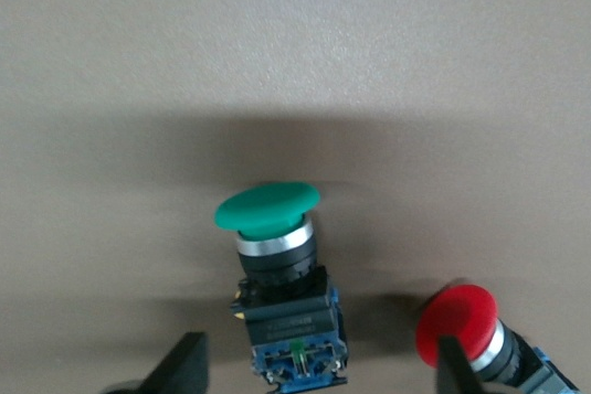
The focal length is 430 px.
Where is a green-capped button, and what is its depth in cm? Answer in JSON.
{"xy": [264, 213], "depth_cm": 15.4}
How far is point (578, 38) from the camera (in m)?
0.17
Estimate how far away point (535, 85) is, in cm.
17.6
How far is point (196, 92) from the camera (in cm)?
16.5
